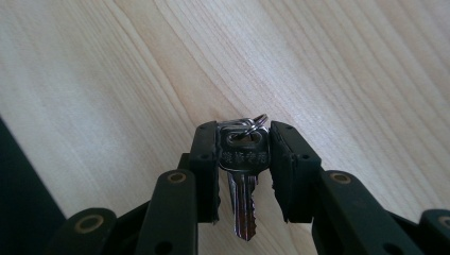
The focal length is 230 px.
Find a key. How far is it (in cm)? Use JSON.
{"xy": [244, 159], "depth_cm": 8.7}
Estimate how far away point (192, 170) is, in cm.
7.4
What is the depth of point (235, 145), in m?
0.089
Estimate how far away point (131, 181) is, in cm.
12.6
